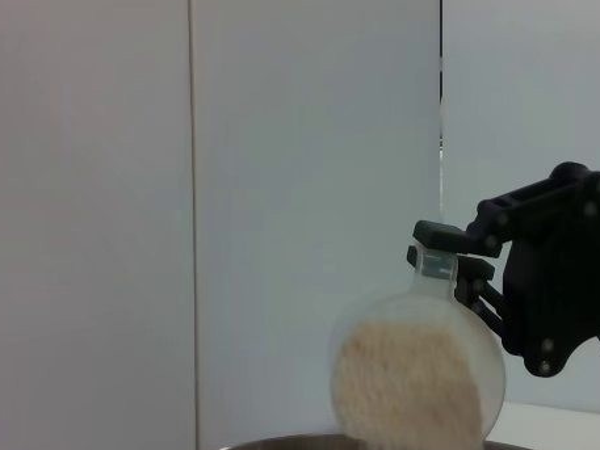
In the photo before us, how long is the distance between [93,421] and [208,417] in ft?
0.368

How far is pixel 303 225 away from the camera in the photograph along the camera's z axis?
760 mm

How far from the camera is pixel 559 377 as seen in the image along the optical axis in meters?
0.874

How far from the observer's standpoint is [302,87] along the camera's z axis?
30.03 inches

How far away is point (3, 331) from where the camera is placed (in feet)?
1.704

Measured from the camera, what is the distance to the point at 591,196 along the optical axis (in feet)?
1.068

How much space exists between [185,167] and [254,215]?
88 millimetres

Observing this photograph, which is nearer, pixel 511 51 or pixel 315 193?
pixel 315 193

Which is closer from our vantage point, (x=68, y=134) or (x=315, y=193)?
(x=68, y=134)

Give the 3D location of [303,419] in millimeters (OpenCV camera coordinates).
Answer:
(4, 184, 751)

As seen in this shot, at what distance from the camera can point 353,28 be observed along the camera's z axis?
0.831 m

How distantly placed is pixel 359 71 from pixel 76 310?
413mm

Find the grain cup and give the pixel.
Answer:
(418,381)

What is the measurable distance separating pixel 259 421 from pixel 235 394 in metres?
0.041

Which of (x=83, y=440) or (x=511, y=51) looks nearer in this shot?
(x=83, y=440)

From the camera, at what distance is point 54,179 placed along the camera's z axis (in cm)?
55.0

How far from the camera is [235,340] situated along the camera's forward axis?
0.684m

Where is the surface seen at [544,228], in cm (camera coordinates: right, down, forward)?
(10.2, 0.2, 33.3)
